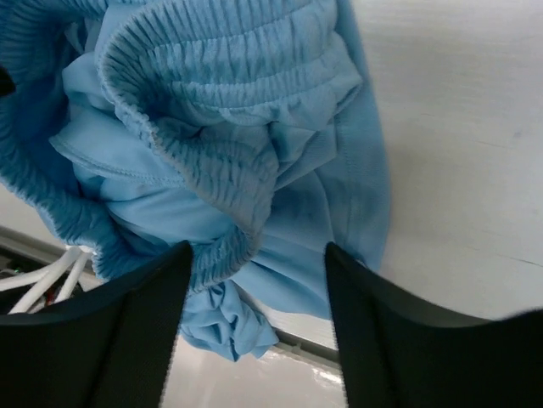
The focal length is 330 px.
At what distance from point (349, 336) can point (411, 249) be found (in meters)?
0.119

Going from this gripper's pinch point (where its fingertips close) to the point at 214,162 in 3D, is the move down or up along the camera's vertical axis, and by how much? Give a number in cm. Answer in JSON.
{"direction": "up", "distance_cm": 3.5}

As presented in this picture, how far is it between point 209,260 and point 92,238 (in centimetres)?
7.7

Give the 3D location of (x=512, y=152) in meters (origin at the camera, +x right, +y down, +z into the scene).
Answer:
(0.110, -0.026, 0.151)

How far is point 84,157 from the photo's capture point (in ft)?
0.577

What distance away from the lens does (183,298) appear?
0.441ft

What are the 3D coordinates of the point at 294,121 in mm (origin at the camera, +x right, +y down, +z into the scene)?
(10, -37, 143)

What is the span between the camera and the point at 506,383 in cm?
4.0

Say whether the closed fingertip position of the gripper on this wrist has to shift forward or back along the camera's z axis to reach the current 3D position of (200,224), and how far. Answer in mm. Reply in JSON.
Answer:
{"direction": "forward", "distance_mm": 49}

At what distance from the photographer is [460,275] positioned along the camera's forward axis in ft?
0.666

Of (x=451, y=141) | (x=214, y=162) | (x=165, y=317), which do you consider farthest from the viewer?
(x=451, y=141)

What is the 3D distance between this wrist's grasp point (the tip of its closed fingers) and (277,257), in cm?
9.2

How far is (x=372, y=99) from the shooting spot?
6.12 inches

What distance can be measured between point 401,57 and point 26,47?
184 millimetres

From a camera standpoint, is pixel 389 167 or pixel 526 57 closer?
pixel 526 57

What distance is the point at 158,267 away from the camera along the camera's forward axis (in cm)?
10.7

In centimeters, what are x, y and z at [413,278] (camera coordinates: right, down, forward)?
(9.3, 4.5, 21.8)

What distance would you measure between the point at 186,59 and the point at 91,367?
0.105m

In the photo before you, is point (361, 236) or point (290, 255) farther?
point (290, 255)

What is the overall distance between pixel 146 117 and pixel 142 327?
0.073 m

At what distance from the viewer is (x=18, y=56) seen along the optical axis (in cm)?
16.5

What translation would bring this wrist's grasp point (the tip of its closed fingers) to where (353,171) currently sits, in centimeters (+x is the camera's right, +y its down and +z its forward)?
(5.1, -3.7, 3.4)

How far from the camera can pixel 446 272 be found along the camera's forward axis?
20.5cm

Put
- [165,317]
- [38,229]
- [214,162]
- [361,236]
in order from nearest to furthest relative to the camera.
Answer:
1. [165,317]
2. [214,162]
3. [361,236]
4. [38,229]

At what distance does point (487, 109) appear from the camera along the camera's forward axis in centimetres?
14.4

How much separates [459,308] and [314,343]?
5.48 inches
